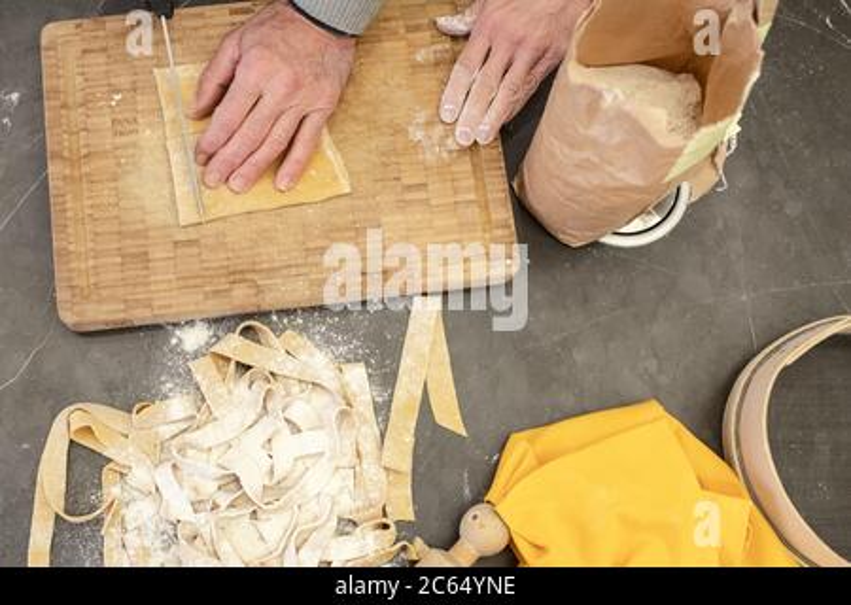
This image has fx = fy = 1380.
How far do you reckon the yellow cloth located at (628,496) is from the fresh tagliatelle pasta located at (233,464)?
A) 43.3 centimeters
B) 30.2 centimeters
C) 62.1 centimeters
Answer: B
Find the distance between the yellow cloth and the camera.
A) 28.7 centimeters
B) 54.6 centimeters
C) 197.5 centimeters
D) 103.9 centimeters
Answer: D
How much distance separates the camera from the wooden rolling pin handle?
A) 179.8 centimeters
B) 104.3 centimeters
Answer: B
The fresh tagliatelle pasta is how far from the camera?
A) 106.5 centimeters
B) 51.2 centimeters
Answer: A
